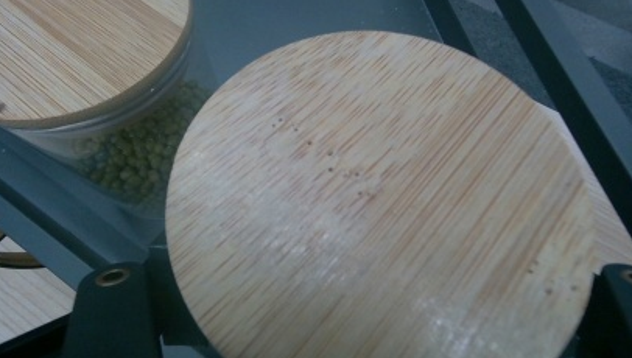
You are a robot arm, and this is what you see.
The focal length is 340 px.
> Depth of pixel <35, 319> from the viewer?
24.4 cm
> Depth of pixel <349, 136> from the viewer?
6.8 cm
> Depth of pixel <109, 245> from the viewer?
14.8 cm
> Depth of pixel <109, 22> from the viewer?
9.8 cm
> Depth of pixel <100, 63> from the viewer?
9.2 cm
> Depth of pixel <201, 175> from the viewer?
6.6 cm
